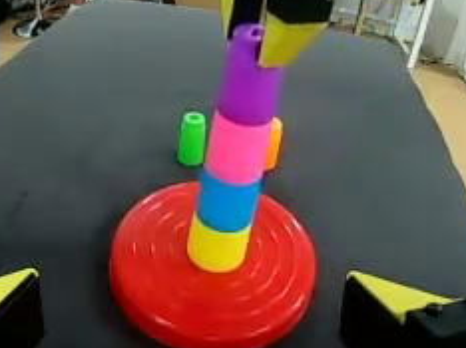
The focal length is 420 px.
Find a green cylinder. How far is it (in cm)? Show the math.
Pixel: (192, 154)
Edges: (192, 112), (192, 166)
Size in the image = 166 - 112 = 54 px
Physical size: about 5.8 cm
Distance from the camera = focal length * physical size / size in the image = 420 * 5.8 / 54 = 45.1 cm
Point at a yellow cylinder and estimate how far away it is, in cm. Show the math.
Pixel: (218, 253)
Edges: (189, 240), (246, 253)
Size in the image = sqrt((246 - 189)^2 + (253 - 240)^2) = 58 px
Physical size: about 4.4 cm
Distance from the camera = focal length * physical size / size in the image = 420 * 4.4 / 58 = 31.9 cm
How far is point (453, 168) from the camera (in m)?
0.490
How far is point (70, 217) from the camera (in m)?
0.373
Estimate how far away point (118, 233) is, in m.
0.334
